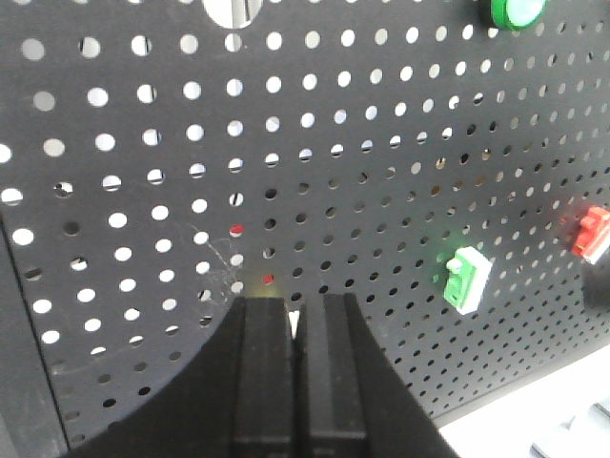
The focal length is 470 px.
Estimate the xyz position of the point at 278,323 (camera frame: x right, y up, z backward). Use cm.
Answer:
(-0.3, -2.3, -9.5)

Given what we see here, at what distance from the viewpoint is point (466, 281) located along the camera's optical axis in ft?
0.900

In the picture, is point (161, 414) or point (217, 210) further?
point (217, 210)

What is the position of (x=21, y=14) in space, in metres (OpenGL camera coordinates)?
(-0.082, 0.058, -0.143)

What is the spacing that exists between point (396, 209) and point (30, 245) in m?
0.166

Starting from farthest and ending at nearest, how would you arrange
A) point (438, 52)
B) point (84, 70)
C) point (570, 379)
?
1. point (570, 379)
2. point (438, 52)
3. point (84, 70)

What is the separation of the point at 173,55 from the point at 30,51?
0.143ft

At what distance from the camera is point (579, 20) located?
241 mm

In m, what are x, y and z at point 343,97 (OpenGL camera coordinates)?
(0.021, 0.047, -0.200)

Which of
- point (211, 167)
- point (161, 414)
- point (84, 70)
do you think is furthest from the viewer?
point (211, 167)

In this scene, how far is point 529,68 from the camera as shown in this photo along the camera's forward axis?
23.9cm

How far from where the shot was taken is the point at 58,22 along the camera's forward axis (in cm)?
14.8

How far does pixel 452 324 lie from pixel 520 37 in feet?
0.609

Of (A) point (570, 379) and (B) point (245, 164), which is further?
(A) point (570, 379)

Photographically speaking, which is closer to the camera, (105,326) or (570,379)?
(105,326)

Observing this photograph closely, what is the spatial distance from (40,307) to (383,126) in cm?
16.2

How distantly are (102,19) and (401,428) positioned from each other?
5.76 inches

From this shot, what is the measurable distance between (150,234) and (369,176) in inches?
4.11

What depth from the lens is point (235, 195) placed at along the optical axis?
20.3 centimetres

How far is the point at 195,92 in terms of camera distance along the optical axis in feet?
0.567

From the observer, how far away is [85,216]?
176mm

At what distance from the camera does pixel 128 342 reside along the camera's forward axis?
0.687ft

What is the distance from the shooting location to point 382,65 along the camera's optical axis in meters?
0.201
